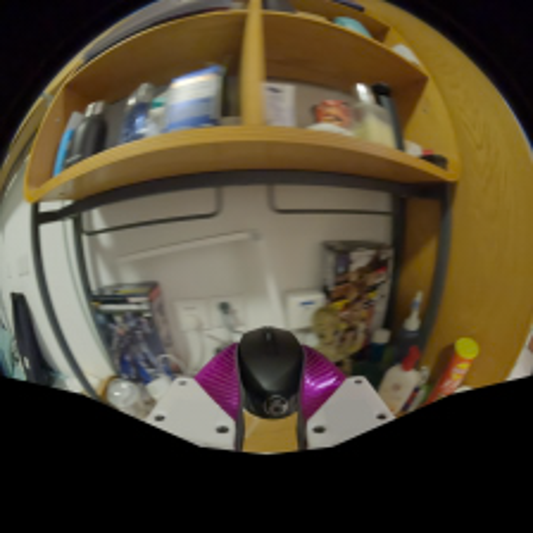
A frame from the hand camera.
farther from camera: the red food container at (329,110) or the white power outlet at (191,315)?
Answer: white power outlet
